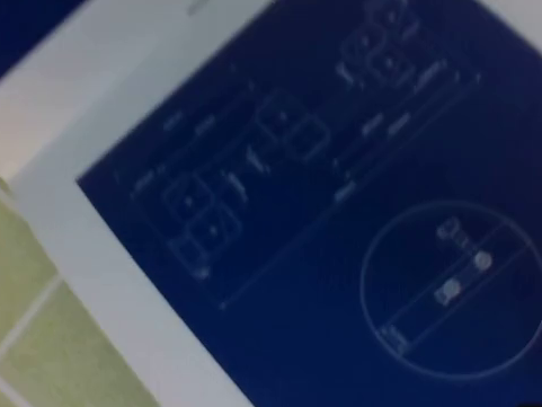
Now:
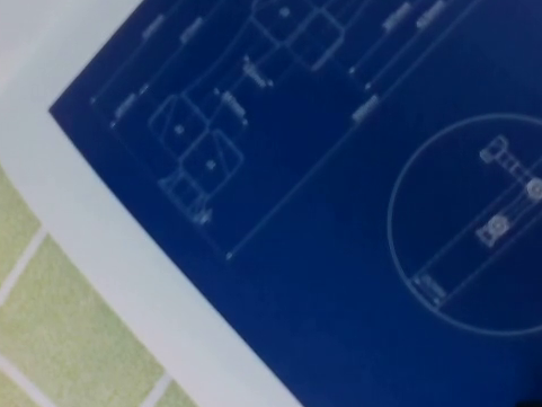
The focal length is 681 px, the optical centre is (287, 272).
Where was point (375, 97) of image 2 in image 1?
[353, 183]
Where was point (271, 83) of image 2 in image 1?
[268, 169]
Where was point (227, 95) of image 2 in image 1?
[231, 176]
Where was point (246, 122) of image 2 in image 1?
[246, 197]
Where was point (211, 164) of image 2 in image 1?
[213, 229]
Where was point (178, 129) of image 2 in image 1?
[188, 201]
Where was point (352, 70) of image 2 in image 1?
[335, 162]
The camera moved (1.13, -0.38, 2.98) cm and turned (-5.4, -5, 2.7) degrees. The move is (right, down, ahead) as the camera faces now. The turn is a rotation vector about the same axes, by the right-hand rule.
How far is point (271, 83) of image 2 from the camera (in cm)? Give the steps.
Same point in image 1: (268, 169)
Lens distortion: small
Without the rotation = (268, 169) rotated by (5.4, 5, -2.7) degrees = (321, 102)
Disparity in x = 321 - 271 = 50 px
Pixels from centre = 321 - 287 = 34 px
Depth = (focal length · move right - pixels from centre · move ahead) / disparity = (681 · 1.13 - 34 · 2.98) / 50 = (769.53 - 101.32) / 50 = 668.21 / 50 = 13.4 cm
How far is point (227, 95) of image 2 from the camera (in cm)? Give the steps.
Same point in image 1: (231, 176)
Lens distortion: small
Without the rotation = (231, 176) rotated by (5.4, 5, -2.7) degrees = (284, 111)
Disparity in x = 284 - 227 = 57 px
Pixels from centre = 284 - 287 = -3 px
Depth = (focal length · move right - pixels from centre · move ahead) / disparity = (681 · 1.13 - (-3) · 2.98) / 57 = (769.53 - (-8.94)) / 57 = 778.47 / 57 = 13.7 cm
